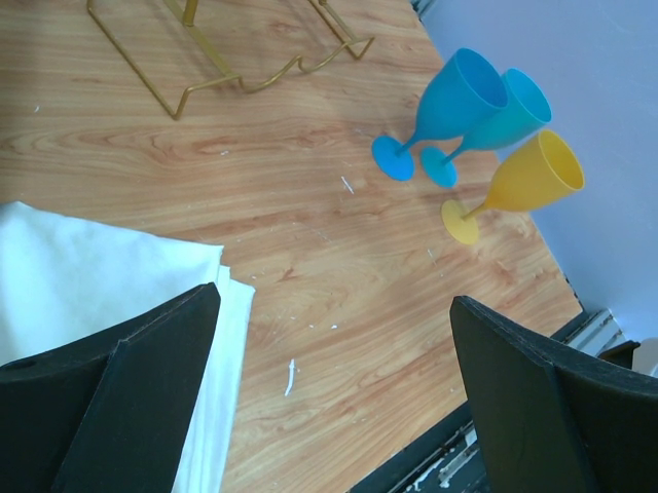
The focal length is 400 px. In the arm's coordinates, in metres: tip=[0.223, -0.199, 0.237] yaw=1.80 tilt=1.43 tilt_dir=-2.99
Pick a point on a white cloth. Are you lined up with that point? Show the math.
White cloth: at (76, 276)
Going straight down, the gripper lands at: (194, 397)
Offset right in the picture ≈ -0.106 m
Offset up in the picture ≈ 0.071 m
Picture right, in the arm's axes = (cos(yaw), sin(yaw)) = (cos(1.80), sin(1.80)) = (-0.227, 0.974)
Picture up, in the arm's axes = (-sin(yaw), cos(yaw)) = (-0.974, -0.227)
Move = offset right * picture right + offset up * picture up = -0.106 * (-0.227, 0.974) + 0.071 * (-0.974, -0.227) = (-0.045, -0.119) m
Goal = tip + move = (0.223, -0.199) + (-0.045, -0.119) = (0.178, -0.318) m
Distance to move = sqrt((-0.045)^2 + (-0.119)^2) = 0.127 m
Lined up (within 0.02 m)? 0.127 >= 0.02, so no
